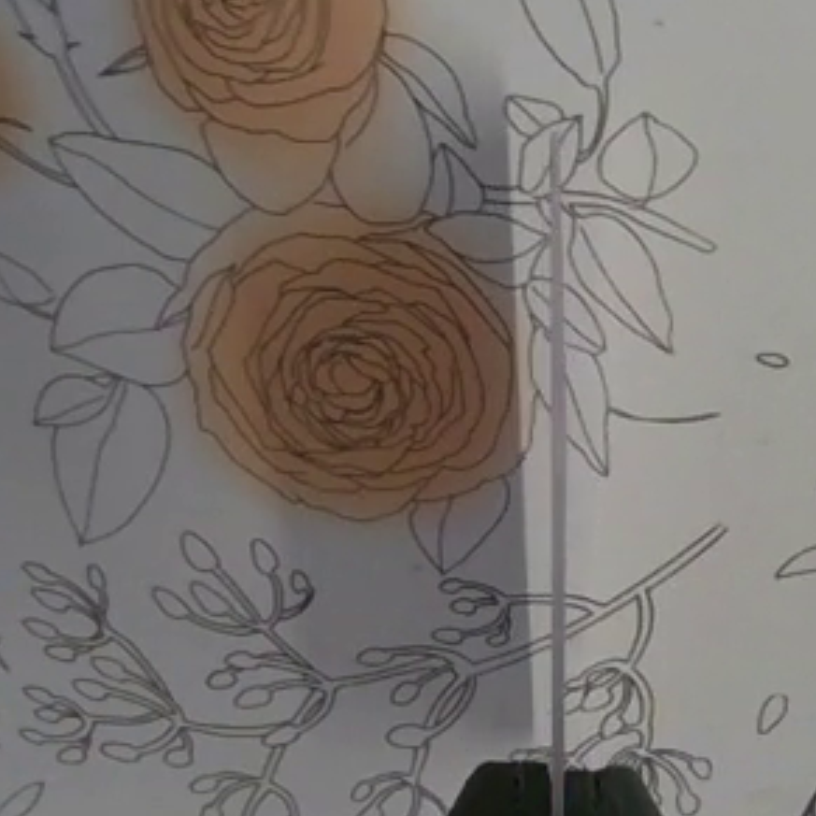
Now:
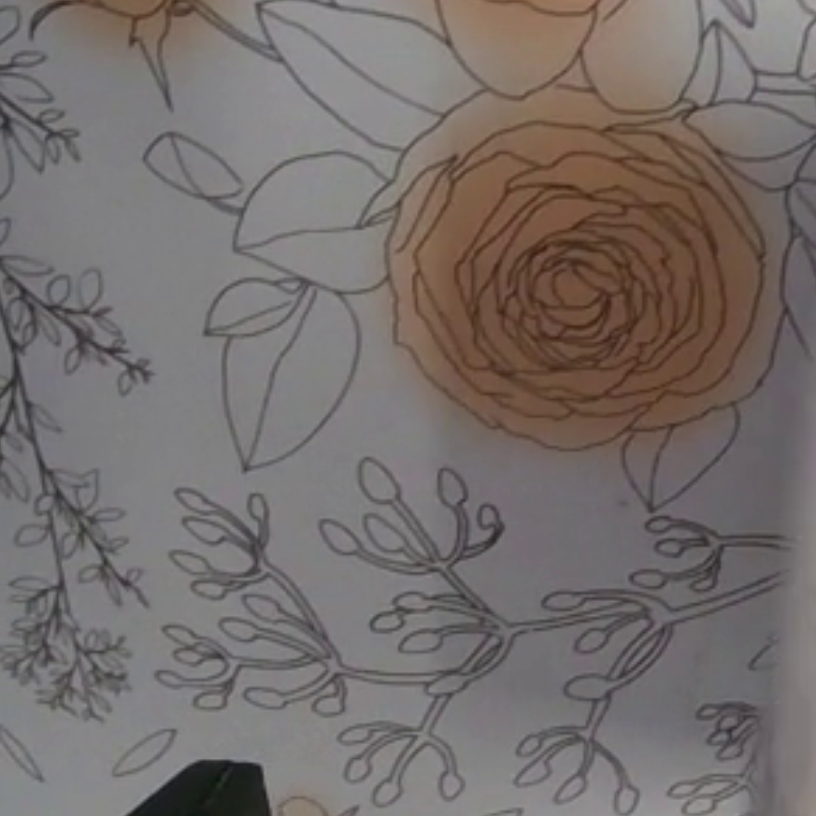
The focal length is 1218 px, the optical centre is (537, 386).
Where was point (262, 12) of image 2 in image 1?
[55, 146]
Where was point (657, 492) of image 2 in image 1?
[445, 556]
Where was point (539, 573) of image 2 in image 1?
[351, 632]
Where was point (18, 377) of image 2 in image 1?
out of view
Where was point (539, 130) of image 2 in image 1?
[303, 241]
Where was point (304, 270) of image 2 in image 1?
[114, 366]
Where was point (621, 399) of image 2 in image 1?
[403, 474]
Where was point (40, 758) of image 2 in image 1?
out of view
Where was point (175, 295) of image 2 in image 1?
[4, 391]
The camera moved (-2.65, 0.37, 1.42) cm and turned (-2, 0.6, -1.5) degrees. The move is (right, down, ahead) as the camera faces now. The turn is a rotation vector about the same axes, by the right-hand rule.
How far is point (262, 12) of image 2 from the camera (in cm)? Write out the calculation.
Match in image 1: (55, 146)
Lens distortion: small
Corrected for the turn = (55, 146) rotated by (2, -0.6, 1.5) degrees = (43, 87)
Parallax in x = 43 - 262 = -219 px
Pixels from centre = 43 - 537 = -494 px
Depth = (focal length * move right - pixels from centre * move ahead) / parallax = (1218 * (-2.65) - (-494) * 1.42) / (-219) = (-3227.7 - (-701.48)) / (-219) = -2526.22 / (-219) = 11.5 cm
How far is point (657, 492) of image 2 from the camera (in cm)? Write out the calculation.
Match in image 1: (445, 556)
Lens distortion: small
Corrected for the turn = (445, 556) rotated by (2, -0.6, 1.5) degrees = (429, 510)
Parallax in x = 429 - 657 = -228 px
Pixels from centre = 429 - 537 = -108 px
Depth = (focal length * move right - pixels from centre * move ahead) / parallax = (1218 * (-2.65) - (-108) * 1.42) / (-228) = (-3227.7 - (-153.36)) / (-228) = -3074.34 / (-228) = 13.5 cm
